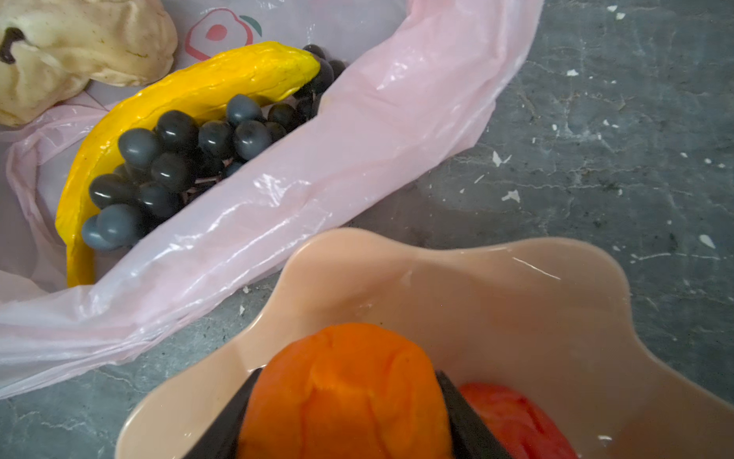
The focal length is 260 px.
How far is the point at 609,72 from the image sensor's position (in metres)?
0.185

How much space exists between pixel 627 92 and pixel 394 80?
177 mm

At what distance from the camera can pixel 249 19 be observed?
0.645ft

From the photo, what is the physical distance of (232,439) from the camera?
2.43 inches

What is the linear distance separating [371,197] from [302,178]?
1.07 inches

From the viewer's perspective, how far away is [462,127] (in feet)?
0.334

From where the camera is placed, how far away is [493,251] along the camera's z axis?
106mm

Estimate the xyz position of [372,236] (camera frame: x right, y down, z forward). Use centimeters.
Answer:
(0.2, 0.3, 10.7)

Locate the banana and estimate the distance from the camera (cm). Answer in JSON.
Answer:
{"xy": [185, 92], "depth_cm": 14.4}

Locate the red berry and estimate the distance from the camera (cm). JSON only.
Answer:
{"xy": [517, 424], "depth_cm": 10.9}

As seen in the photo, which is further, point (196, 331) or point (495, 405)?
point (196, 331)

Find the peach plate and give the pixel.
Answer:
(521,306)

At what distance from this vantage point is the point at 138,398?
15.8 cm

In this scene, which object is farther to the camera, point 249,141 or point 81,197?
point 81,197

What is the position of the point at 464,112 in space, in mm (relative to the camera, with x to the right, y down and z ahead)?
(36, -40, 100)

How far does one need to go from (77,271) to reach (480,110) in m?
0.227

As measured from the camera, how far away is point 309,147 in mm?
99

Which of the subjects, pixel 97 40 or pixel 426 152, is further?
pixel 97 40

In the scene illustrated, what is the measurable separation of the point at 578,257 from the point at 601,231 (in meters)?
0.097

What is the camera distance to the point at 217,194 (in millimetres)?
99
